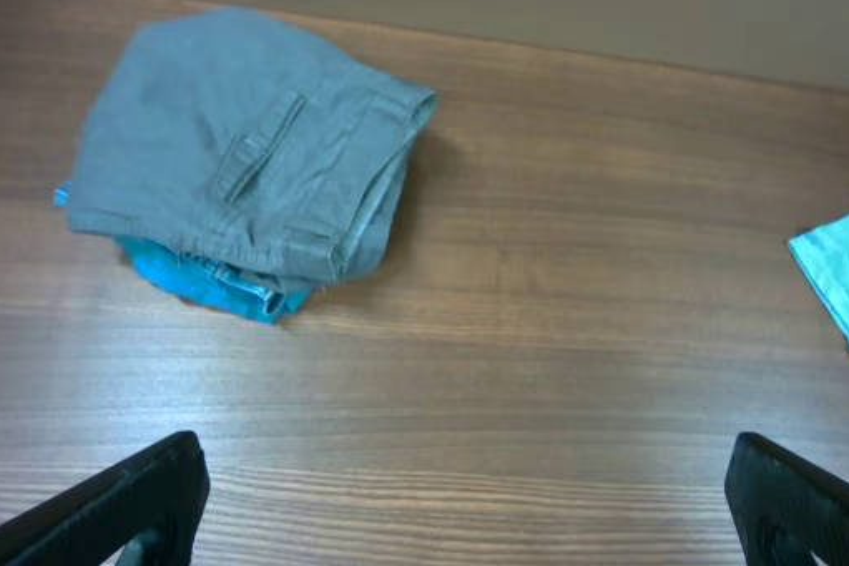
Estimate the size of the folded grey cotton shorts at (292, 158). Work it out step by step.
Actual size ≈ 26.0 cm
Edge pixels: (96, 101), (399, 190)
Size in the image = √((399 − 96)² + (190 − 101)²) = 316 px
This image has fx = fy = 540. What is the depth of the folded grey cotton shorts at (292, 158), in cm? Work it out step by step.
Depth = focal length × actual size ÷ size in the image = 540 × 26.0 ÷ 316 = 44.4 cm
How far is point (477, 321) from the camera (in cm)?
52.5
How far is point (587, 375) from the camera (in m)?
0.524
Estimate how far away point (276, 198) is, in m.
0.460
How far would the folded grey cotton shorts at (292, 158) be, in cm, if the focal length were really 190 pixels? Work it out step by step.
Depth = focal length × actual size ÷ size in the image = 190 × 26.0 ÷ 316 = 15.6 cm
